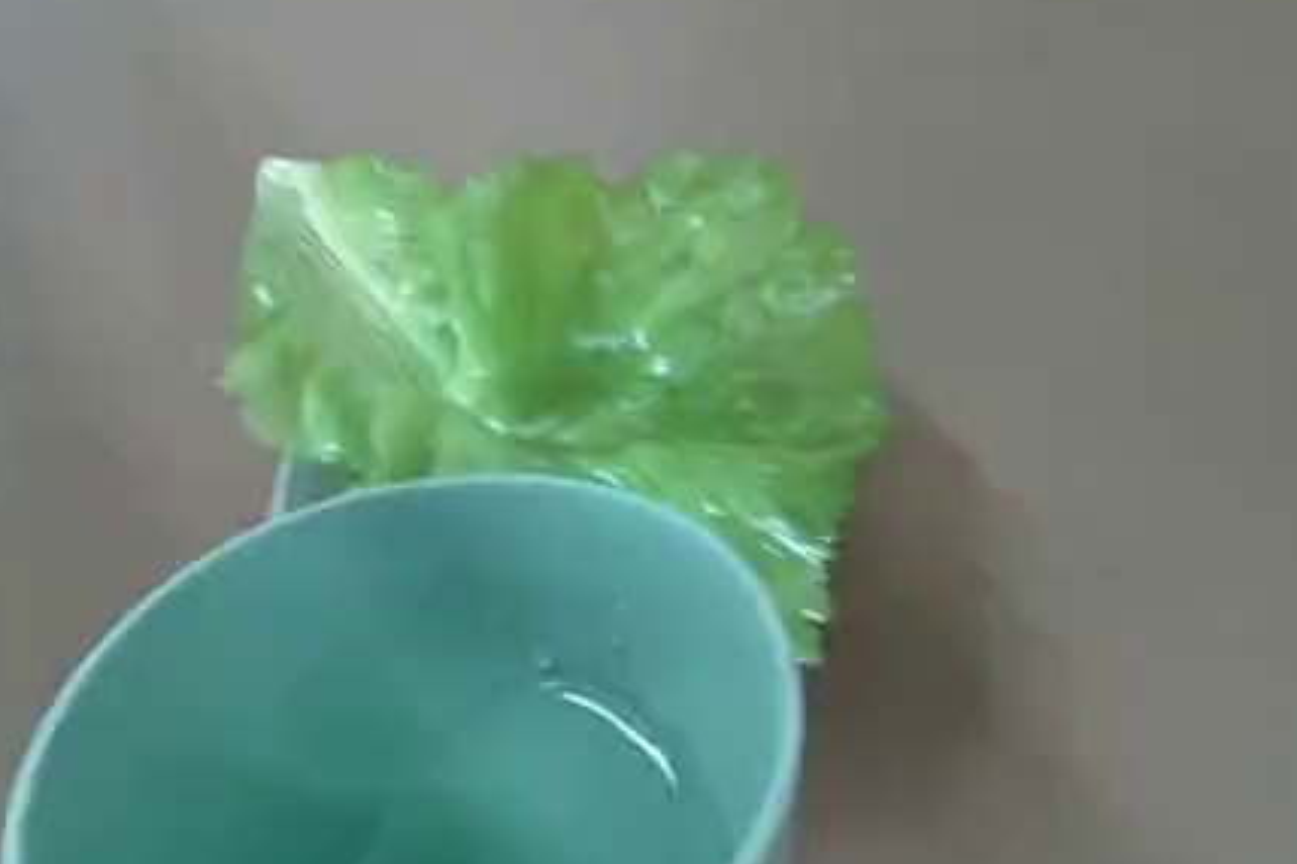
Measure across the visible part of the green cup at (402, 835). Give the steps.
Physical size ≈ 6.9 cm
Opposite edges: (4, 835), (786, 835)
Apparent size = 786 − 4 = 782 px
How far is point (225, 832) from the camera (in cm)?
13.5
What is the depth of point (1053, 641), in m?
0.243
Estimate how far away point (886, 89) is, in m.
0.291
